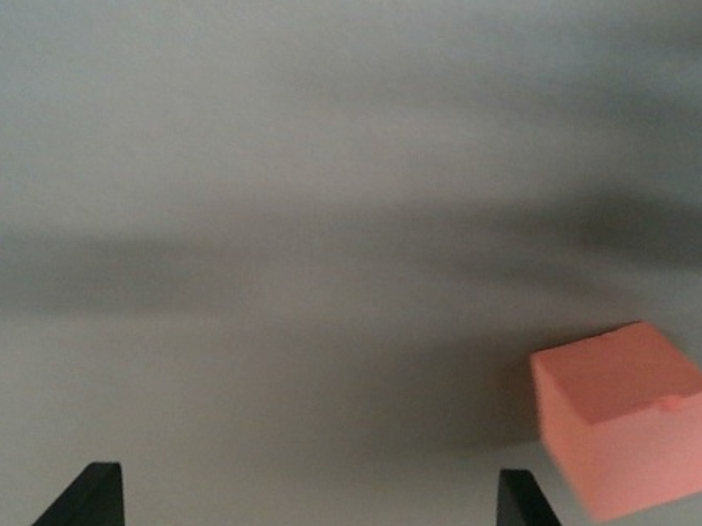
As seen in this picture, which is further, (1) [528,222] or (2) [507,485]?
(1) [528,222]

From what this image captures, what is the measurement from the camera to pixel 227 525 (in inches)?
13.06

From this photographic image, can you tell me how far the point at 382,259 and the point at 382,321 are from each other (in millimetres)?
31

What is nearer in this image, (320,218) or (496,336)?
(320,218)

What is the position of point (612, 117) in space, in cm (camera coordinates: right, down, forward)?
(11.1, -6.2, 26.8)

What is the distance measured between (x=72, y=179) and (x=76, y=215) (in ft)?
0.050

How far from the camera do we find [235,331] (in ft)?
0.941

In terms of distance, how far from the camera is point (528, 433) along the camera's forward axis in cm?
32.9

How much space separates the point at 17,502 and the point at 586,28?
33.8 cm

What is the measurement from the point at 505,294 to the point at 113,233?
0.175 meters

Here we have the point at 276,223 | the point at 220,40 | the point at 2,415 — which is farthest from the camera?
the point at 2,415

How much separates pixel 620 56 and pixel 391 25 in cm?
9.6

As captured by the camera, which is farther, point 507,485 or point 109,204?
point 109,204

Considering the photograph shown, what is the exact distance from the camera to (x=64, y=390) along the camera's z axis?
0.944 feet

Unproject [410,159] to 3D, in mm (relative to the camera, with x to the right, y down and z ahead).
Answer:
(25, -43, 265)

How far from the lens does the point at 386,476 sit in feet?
1.088

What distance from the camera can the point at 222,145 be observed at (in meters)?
0.253

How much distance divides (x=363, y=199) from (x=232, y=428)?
0.427 feet

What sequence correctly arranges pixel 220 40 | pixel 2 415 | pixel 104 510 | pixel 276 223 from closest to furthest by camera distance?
pixel 104 510 → pixel 220 40 → pixel 276 223 → pixel 2 415

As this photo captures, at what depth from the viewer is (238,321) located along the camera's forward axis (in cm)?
28.5

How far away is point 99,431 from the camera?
0.299m

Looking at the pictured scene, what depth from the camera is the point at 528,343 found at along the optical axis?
308 mm

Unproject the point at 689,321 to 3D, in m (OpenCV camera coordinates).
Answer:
(0.169, 0.030, 0.316)
